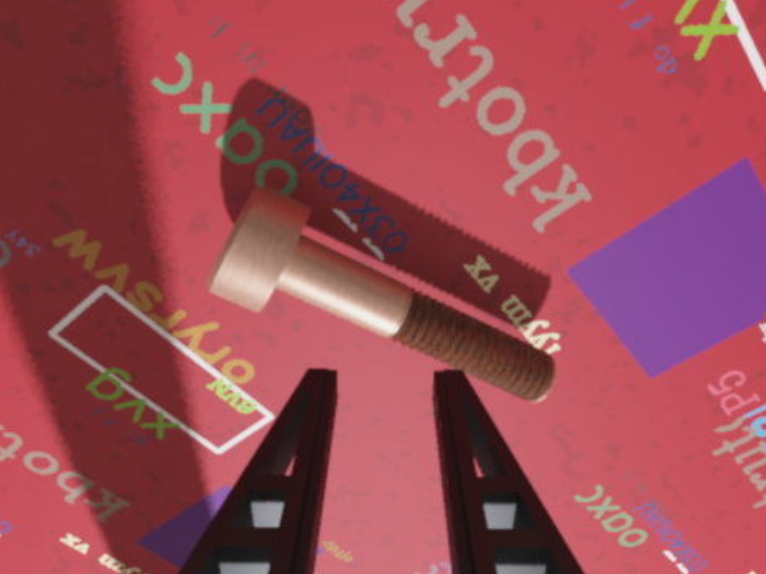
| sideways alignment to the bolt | Left by 0.007 m |
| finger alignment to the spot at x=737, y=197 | Right by 0.123 m, up by 0.005 m |
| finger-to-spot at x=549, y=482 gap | 0.191 m |
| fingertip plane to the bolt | 0.063 m |
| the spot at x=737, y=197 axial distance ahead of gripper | 0.089 m |
